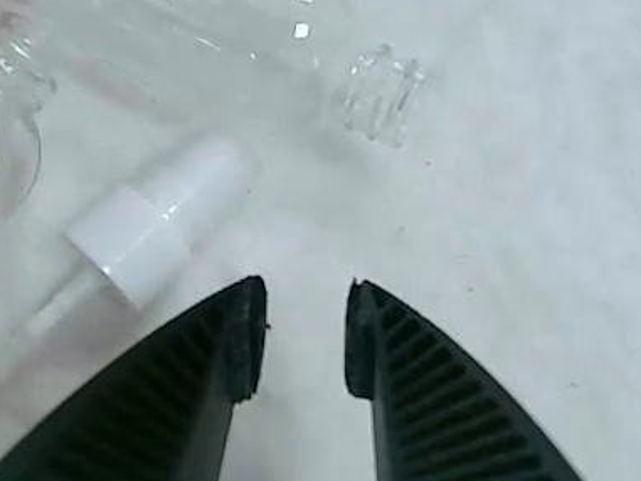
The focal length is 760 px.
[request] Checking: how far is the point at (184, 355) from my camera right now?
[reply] 4.6 inches.
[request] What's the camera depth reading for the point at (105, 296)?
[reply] 6.7 inches.
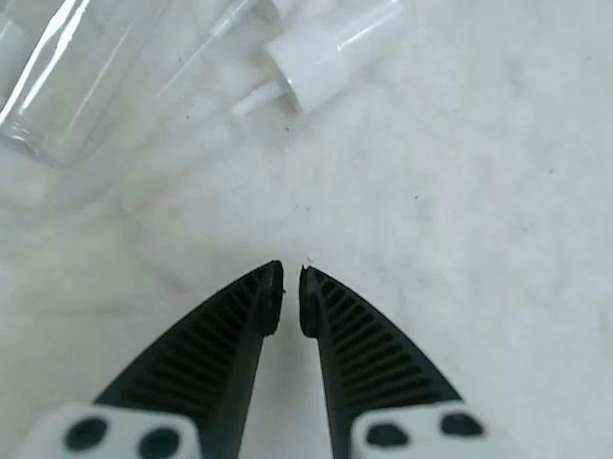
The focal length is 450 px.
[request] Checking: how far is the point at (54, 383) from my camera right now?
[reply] 6.1 inches.
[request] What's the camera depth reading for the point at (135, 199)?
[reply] 6.1 inches.
